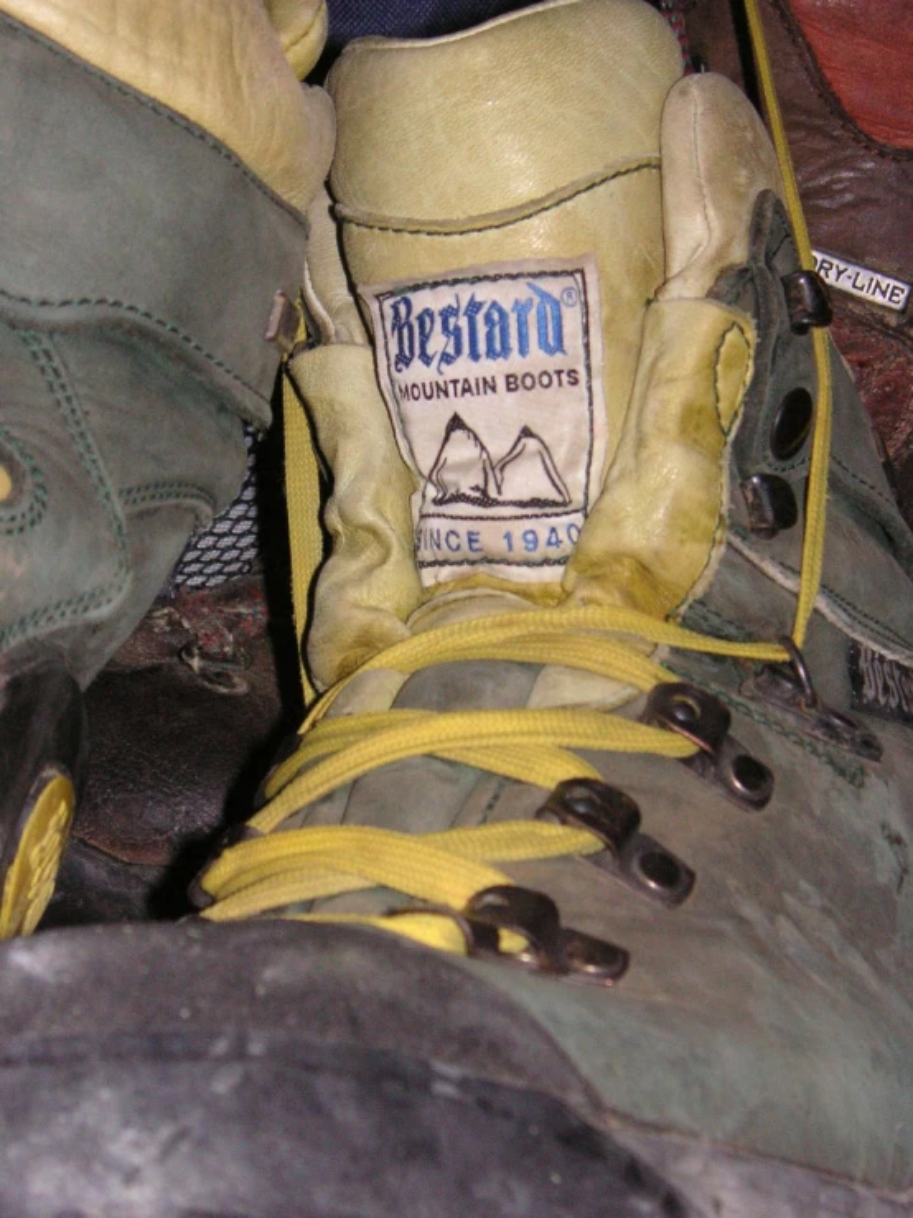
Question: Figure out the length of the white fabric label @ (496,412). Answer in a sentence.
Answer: I make the white fabric label @ (496,412) about 5.6 centimetres.

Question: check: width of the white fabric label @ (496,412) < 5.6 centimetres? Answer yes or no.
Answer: Yes

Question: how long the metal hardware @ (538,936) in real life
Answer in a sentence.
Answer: It measures roughly 2.5 centimetres.

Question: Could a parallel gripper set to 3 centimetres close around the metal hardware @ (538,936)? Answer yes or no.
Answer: Yes

